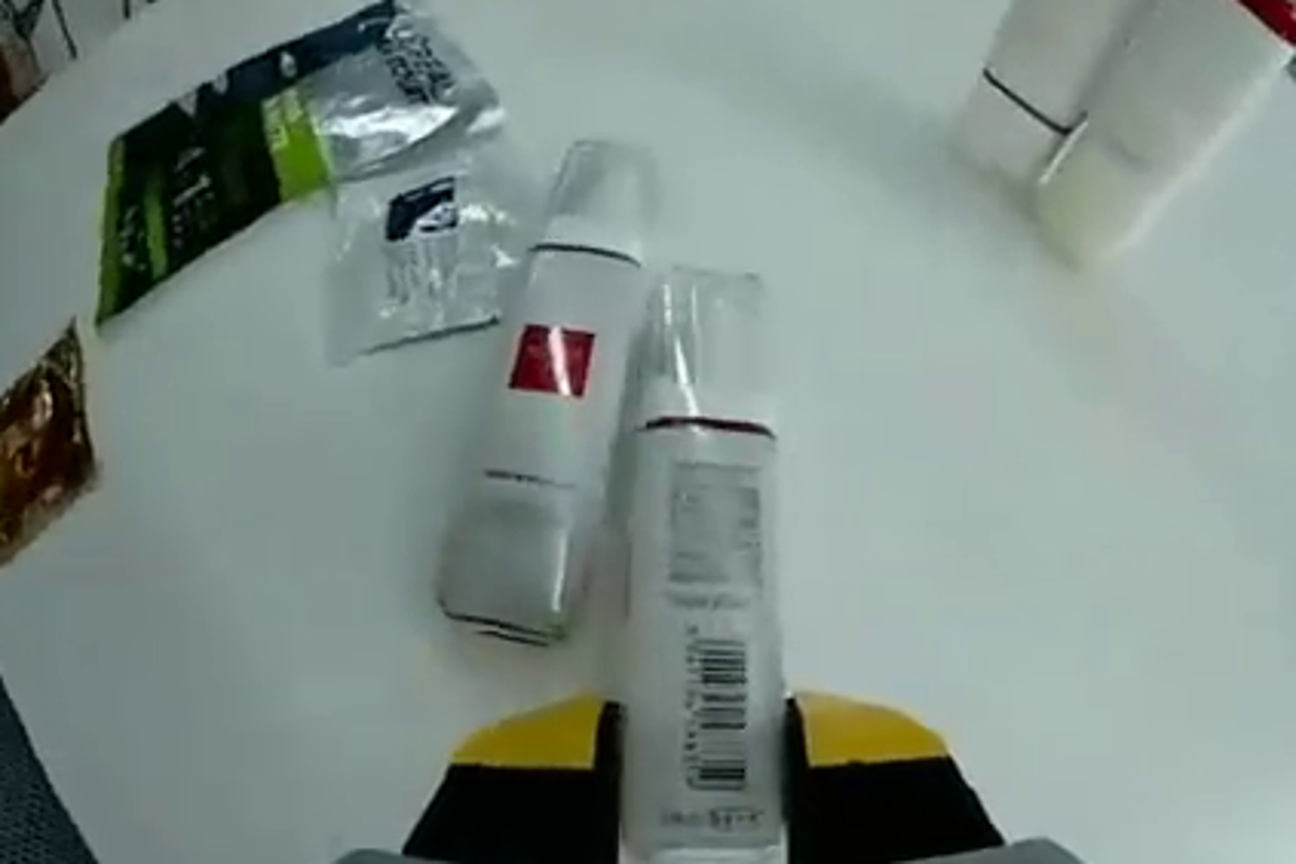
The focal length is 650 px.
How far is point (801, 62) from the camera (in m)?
0.239
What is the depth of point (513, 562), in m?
0.118
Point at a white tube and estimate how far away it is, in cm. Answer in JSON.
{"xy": [706, 663], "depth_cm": 10.9}
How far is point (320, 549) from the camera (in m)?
0.134
